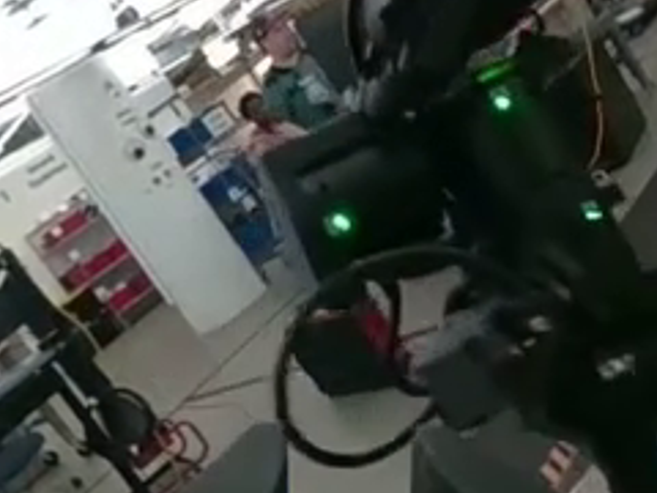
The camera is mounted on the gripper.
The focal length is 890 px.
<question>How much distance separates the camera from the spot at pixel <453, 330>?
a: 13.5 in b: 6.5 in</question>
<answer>a</answer>
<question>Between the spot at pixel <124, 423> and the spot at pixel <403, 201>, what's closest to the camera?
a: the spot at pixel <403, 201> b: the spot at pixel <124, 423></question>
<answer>a</answer>
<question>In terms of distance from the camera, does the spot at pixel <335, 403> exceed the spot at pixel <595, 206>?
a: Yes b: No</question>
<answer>a</answer>
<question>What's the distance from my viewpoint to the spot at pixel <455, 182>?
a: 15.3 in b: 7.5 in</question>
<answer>a</answer>
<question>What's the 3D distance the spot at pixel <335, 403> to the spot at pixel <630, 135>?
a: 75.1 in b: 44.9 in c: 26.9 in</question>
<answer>a</answer>
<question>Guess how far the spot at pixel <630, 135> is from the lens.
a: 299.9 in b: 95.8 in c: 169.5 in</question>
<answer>c</answer>
